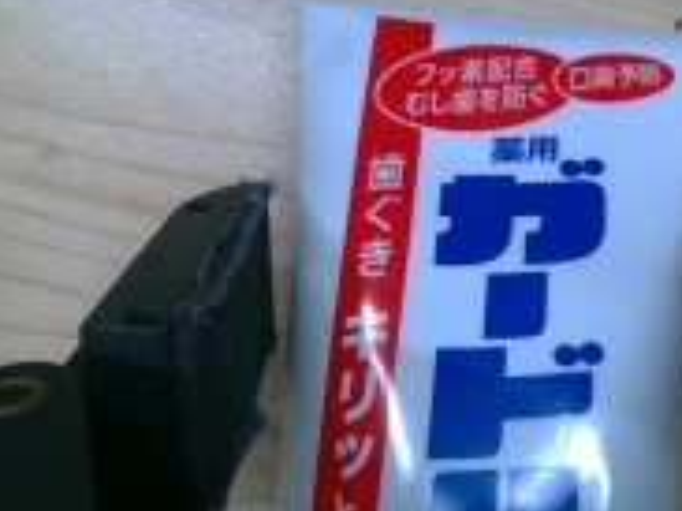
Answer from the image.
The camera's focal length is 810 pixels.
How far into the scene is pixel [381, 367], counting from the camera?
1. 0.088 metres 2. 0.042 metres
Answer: 1
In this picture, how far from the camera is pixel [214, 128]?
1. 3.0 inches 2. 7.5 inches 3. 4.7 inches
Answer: 3
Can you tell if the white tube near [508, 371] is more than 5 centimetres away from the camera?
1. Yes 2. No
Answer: 1
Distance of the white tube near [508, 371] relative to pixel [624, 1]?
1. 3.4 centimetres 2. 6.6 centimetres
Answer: 2
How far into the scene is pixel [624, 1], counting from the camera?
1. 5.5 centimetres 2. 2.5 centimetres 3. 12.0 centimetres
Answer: 3
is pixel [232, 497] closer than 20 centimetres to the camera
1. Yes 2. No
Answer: 1
